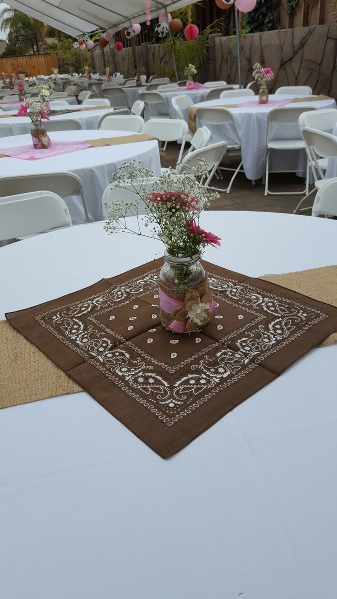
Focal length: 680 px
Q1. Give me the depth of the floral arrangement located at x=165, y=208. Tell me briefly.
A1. 110.7 centimetres or so.

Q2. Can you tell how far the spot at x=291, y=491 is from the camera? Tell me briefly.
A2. It's about 90.3 centimetres away.

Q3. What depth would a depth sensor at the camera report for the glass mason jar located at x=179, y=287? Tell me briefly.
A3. It's about 116.0 centimetres away.

